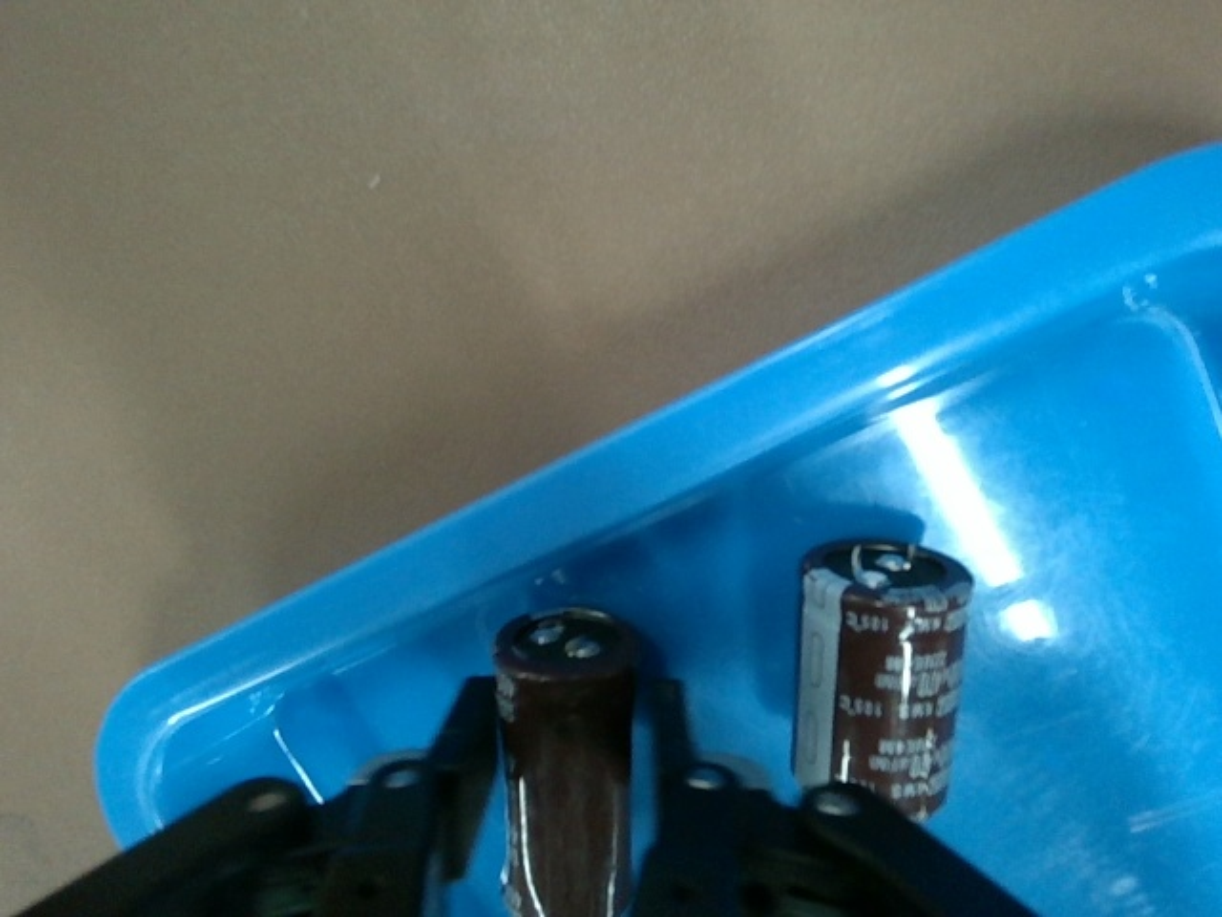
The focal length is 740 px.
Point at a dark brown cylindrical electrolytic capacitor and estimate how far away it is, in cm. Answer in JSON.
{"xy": [566, 663], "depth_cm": 13.8}
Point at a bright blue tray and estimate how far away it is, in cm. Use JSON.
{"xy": [1012, 415], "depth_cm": 13.7}
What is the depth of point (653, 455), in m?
0.119
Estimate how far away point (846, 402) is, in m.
0.112
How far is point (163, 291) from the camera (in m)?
0.158
